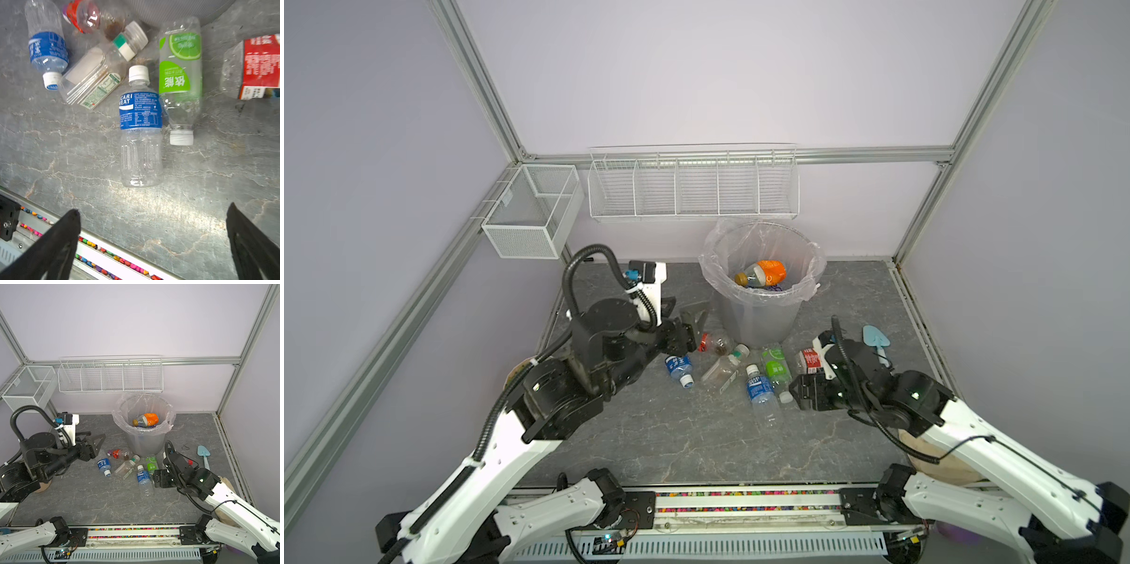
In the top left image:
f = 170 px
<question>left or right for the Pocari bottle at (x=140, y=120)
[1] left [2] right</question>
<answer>1</answer>
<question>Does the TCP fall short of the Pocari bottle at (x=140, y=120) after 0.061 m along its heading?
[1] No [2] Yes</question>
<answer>2</answer>
